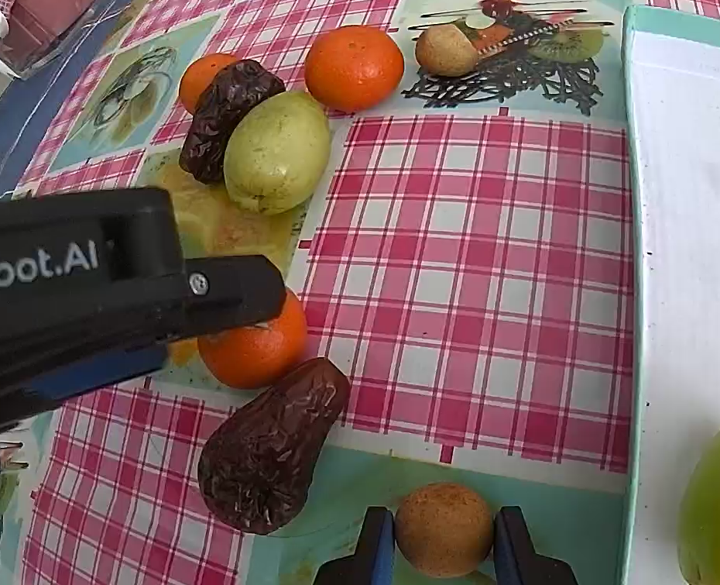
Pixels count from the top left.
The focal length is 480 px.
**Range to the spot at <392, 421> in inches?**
5.5

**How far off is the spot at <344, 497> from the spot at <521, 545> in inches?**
2.5

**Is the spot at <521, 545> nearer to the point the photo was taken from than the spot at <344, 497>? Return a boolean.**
True

